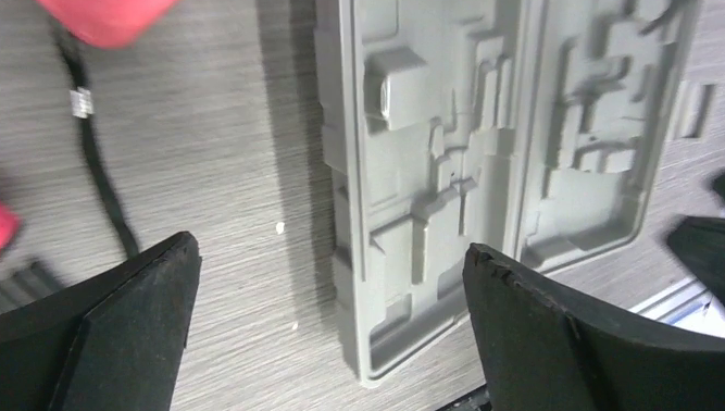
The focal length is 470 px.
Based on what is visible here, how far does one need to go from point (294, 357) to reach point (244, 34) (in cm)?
17.3

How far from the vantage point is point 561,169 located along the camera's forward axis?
1.049 ft

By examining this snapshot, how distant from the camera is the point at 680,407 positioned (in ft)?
0.191

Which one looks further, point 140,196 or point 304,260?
point 304,260

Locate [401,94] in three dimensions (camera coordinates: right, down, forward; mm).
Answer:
(16, -47, 196)

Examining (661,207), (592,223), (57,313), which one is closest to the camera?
(57,313)

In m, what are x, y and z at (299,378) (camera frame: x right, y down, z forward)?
(-0.037, 0.100, 0.271)

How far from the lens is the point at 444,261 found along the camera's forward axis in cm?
26.7

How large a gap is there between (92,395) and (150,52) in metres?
0.124

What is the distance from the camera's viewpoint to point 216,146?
19.1 centimetres

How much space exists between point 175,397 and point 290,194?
117 mm

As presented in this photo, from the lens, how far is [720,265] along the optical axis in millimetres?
175

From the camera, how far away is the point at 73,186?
167mm

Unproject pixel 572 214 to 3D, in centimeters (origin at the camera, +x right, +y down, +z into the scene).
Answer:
(15.6, 0.7, 35.7)

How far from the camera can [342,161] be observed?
18.9 centimetres

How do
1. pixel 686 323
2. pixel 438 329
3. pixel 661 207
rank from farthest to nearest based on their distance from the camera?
pixel 686 323 → pixel 661 207 → pixel 438 329

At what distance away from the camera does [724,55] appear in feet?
1.297

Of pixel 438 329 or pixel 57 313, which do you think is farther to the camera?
pixel 438 329

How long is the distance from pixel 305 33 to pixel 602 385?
168 millimetres

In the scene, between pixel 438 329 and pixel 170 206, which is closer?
pixel 170 206

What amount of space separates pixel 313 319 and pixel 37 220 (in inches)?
5.63

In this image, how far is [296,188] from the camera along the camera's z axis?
221mm

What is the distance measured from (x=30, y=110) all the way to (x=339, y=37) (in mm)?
108
